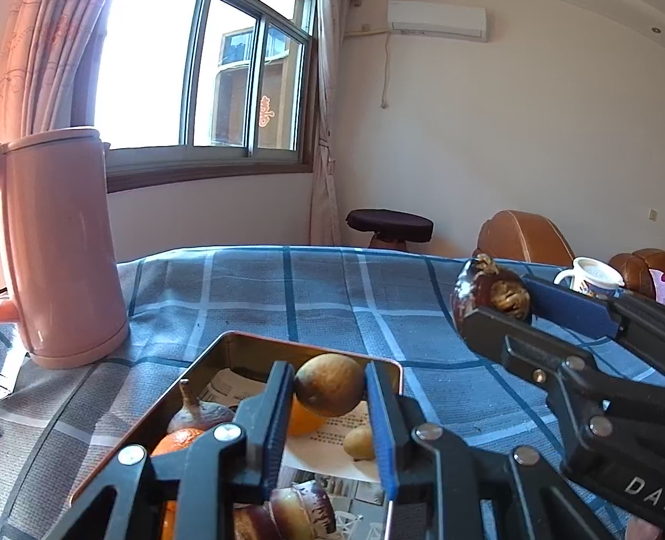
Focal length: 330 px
Prompt: Measure the straight-line distance from the blue checked tablecloth @ (x=338, y=297) to the round brown fruit @ (x=330, y=384). Tell me briefly.
Response: It's about 0.295m.

Prompt: How far does the point at (x=397, y=477) lie from the point of view of this shot? Tell me briefly.
Response: Somewhere near 0.066m.

Prompt: How far is the pink kettle @ (x=56, y=249) from where the picture was taken? Tell me briefly.
Response: 0.220m.

Prompt: How far back from the lens is the open tin @ (x=210, y=366)? Tell me briefly.
Response: The open tin @ (x=210, y=366) sits about 0.239m away.

